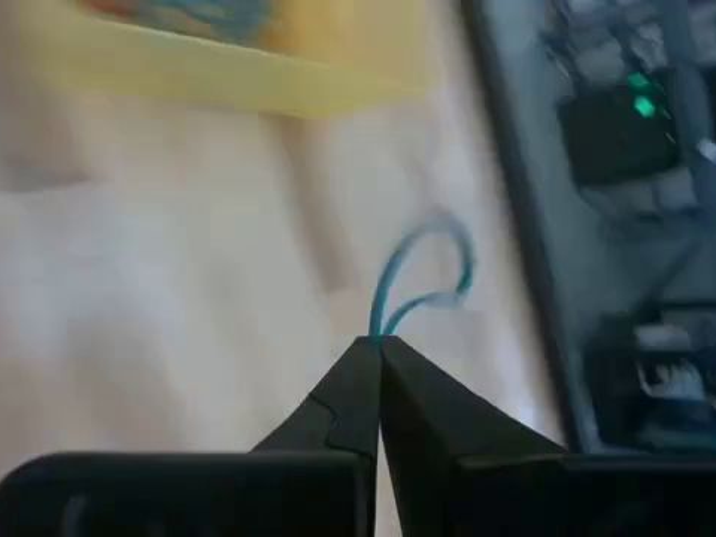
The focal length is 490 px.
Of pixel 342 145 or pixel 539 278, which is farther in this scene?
pixel 539 278

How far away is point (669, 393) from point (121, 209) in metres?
2.505

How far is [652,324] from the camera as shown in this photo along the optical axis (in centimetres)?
237.9

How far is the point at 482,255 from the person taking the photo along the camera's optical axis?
1.270 ft

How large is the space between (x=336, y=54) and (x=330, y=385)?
0.265 meters

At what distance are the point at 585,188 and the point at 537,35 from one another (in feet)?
2.688

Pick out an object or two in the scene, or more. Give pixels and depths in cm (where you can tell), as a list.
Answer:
- thin teal band (424, 275)
- bin (255, 60): 19.4 cm

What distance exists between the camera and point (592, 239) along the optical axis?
2.673 m

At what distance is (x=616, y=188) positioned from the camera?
2813 mm

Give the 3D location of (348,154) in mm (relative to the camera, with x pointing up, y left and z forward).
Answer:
(69, 6, 296)

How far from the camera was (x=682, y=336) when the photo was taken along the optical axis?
2.223 metres

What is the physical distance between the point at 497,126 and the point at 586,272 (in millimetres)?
2402

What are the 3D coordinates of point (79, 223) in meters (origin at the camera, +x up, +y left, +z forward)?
(0.018, 0.110, 0.186)

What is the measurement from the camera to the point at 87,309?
0.607ft

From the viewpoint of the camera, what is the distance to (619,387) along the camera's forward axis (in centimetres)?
210.9

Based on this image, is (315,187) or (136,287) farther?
(315,187)

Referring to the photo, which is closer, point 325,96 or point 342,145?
point 325,96

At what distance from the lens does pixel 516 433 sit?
6.5cm
